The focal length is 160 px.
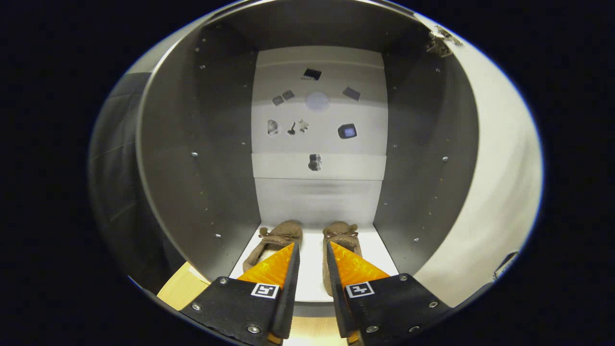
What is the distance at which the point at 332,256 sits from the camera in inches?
4.38

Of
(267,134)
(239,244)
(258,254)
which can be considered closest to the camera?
(258,254)

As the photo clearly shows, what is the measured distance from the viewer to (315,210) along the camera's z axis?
1.346 feet

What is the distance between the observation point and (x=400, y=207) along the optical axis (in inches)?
11.11

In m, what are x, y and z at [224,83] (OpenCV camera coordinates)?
(-0.162, -0.202, 0.205)

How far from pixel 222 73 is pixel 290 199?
1.212ft

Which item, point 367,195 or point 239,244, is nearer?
point 239,244

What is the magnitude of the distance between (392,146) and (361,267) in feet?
1.038

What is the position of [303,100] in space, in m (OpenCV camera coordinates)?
(-0.020, -0.215, 0.333)

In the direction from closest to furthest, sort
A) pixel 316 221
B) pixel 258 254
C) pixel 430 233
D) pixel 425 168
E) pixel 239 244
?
pixel 430 233 < pixel 425 168 < pixel 258 254 < pixel 239 244 < pixel 316 221

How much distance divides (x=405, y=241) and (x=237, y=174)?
0.373m

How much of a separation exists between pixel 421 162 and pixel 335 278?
0.781 ft

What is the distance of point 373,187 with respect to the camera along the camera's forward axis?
38.2 cm

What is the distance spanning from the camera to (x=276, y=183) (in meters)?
0.390

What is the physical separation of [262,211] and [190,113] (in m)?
0.345

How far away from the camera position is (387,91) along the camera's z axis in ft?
0.977

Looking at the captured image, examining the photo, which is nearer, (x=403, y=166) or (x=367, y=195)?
(x=403, y=166)

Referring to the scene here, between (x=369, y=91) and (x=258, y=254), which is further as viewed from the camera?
(x=369, y=91)

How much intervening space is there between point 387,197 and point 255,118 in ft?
1.270

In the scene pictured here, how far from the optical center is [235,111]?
10.61 inches

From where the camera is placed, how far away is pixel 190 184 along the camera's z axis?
173 mm

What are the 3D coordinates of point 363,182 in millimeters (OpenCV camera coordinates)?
(130, 9, 378)

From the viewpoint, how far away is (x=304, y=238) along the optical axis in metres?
0.375
